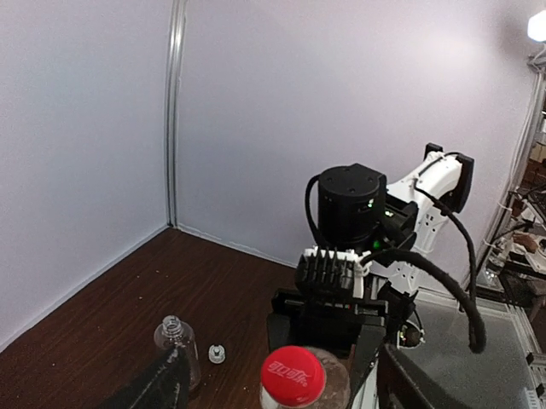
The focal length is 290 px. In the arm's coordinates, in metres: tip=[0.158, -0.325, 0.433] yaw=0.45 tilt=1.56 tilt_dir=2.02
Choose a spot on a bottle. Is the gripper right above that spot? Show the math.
Bottle: pixel (308, 378)
Going straight down, the gripper lands: below the picture
Gap right in the picture ≈ 0.015 m
Gap up in the picture ≈ 0.011 m
Picture right, in the arm's axes = (cos(yaw), sin(yaw)) = (cos(0.45), sin(0.45)) = (0.900, 0.435)
Picture up, in the arm's axes = (-sin(yaw), cos(yaw)) = (-0.435, 0.900)
Move = gap right * picture right + gap up * picture up = 0.015 * (0.900, 0.435) + 0.011 * (-0.435, 0.900) = (0.009, 0.016) m
New position = tip + move = (0.158, -0.325) + (0.009, 0.016) = (0.167, -0.309) m
Length of the move = sqrt(0.009^2 + 0.016^2) = 0.018 m
Lined up (within 0.02 m)? 0.018 < 0.02, so yes
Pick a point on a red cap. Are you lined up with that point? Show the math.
Red cap: pixel (293, 372)
Going straight down, the gripper lands: below the picture
Gap right in the picture ≈ 0.008 m
Gap up in the picture ≈ 0.015 m
Picture right, in the arm's axes = (cos(yaw), sin(yaw)) = (cos(0.45), sin(0.45)) = (0.900, 0.435)
Picture up, in the arm's axes = (-sin(yaw), cos(yaw)) = (-0.435, 0.900)
Move = gap right * picture right + gap up * picture up = 0.008 * (0.900, 0.435) + 0.015 * (-0.435, 0.900) = (0.001, 0.017) m
New position = tip + move = (0.158, -0.325) + (0.001, 0.017) = (0.159, -0.308) m
Length of the move = sqrt(0.001^2 + 0.017^2) = 0.017 m
Lined up (within 0.02 m)? 0.017 < 0.02, so yes
